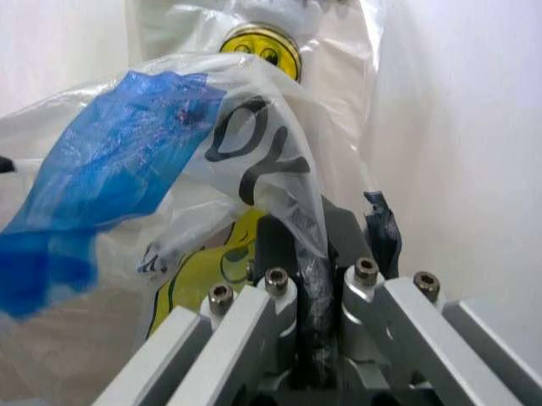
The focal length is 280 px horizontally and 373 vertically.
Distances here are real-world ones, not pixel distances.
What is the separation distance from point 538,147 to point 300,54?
0.290 m

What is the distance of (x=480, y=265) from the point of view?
1.312ft

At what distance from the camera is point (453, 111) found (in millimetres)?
338

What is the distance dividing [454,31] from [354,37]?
0.126 metres

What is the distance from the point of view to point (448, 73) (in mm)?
325

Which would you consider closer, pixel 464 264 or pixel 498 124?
pixel 498 124

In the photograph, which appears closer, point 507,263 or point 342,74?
point 342,74

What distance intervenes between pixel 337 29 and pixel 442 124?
16.8 centimetres

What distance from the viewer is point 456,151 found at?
1.163 feet

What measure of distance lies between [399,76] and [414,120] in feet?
0.158

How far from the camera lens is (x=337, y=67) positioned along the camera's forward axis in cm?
30.8

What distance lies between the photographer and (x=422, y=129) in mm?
359

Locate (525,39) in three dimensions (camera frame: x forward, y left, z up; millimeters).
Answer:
(290, -266, 128)

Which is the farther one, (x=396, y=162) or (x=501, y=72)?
(x=396, y=162)

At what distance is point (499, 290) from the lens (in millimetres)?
404

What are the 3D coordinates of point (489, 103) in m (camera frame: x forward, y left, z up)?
(0.322, -0.255, 0.087)

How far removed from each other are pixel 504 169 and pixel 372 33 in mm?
226

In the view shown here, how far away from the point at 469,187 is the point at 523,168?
5.6 cm

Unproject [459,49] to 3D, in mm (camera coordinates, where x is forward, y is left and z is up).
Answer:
(313, -214, 131)

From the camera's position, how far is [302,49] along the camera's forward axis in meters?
0.345

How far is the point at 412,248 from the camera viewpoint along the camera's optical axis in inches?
16.76
